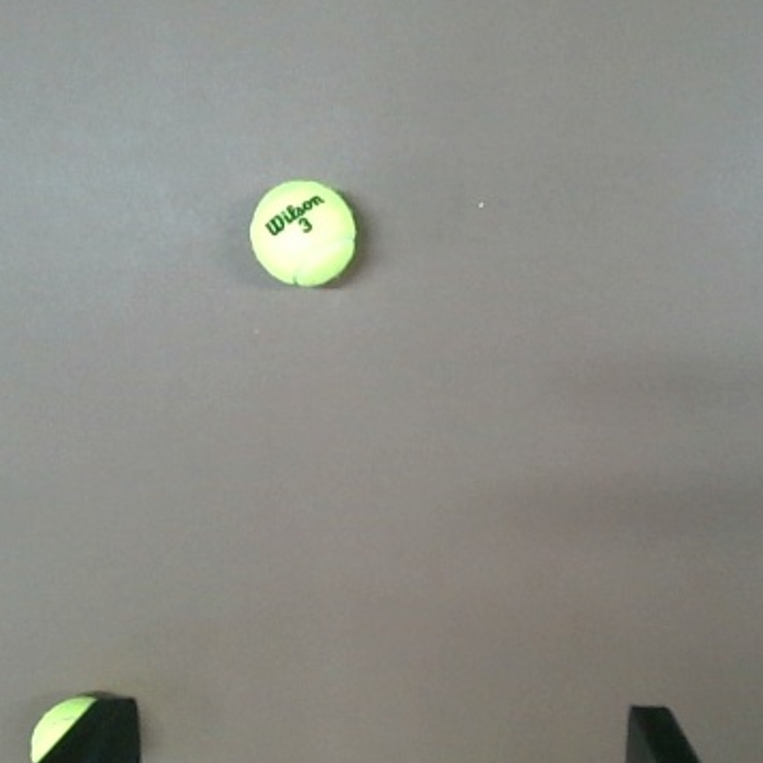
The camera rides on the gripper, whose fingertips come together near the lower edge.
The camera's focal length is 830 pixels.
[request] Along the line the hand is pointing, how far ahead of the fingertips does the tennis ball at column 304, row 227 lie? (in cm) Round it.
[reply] 38 centimeters.
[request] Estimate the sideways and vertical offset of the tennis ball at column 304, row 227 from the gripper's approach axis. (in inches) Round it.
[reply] Left by 3 inches; up by 6 inches.
